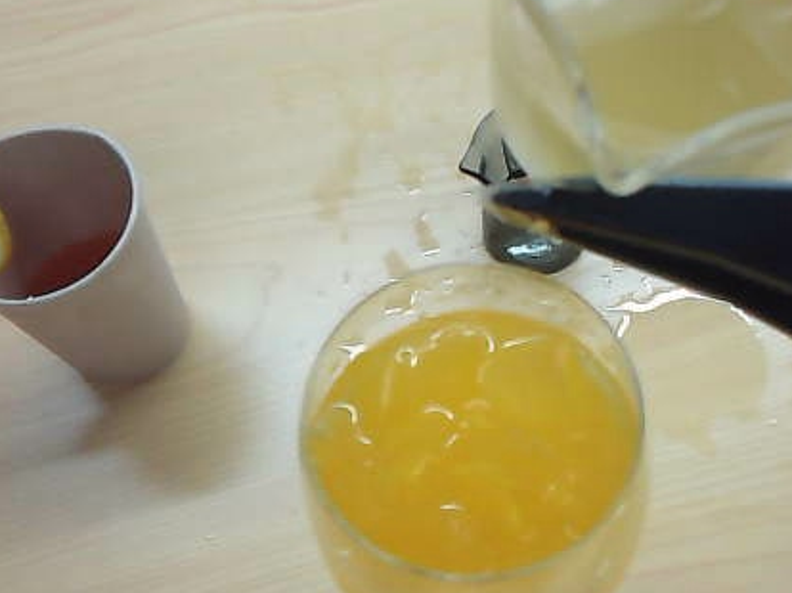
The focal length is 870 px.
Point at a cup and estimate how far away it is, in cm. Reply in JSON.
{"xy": [85, 284], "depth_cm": 29.5}
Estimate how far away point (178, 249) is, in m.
0.410
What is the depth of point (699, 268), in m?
0.123
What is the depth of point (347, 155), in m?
0.436
